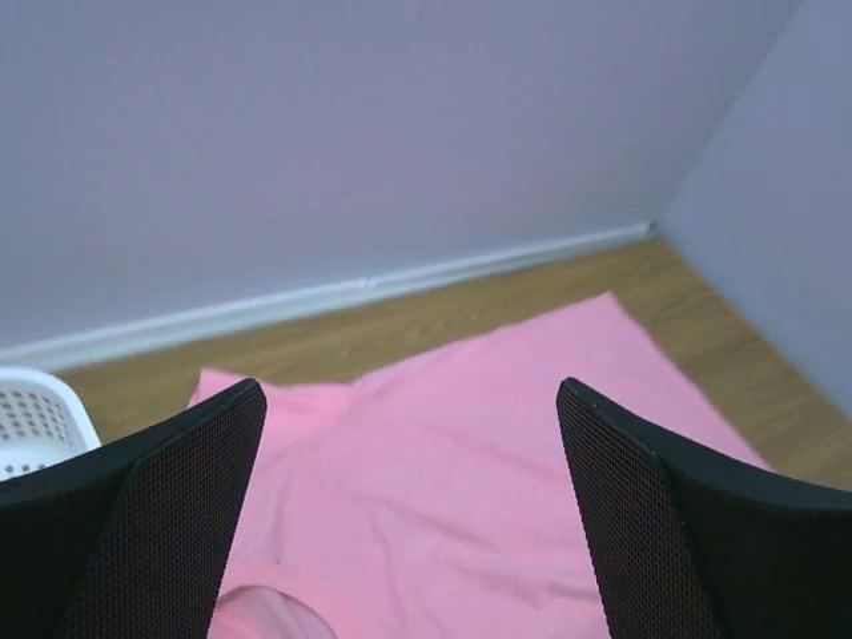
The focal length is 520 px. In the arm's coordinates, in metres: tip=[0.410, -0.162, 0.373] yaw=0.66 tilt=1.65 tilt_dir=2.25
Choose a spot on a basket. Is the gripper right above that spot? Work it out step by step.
Basket: pixel (45, 425)
Where the gripper would land: below the image
Offset right in the image ~ -0.271 m
Offset up in the image ~ 0.156 m
Image right, in the arm's axes = (cos(yaw), sin(yaw)) = (cos(0.66), sin(0.66)) = (0.790, 0.613)
Image up, in the arm's axes = (-sin(yaw), cos(yaw)) = (-0.613, 0.790)
Move = offset right * image right + offset up * image up = -0.271 * (0.790, 0.613) + 0.156 * (-0.613, 0.790) = (-0.310, -0.043) m
New position = tip + move = (0.410, -0.162) + (-0.310, -0.043) = (0.100, -0.205) m
Distance to move = sqrt((-0.310)**2 + (-0.043)**2) = 0.313 m
Lined up (within 0.02 m)? 0.313 >= 0.02, so no
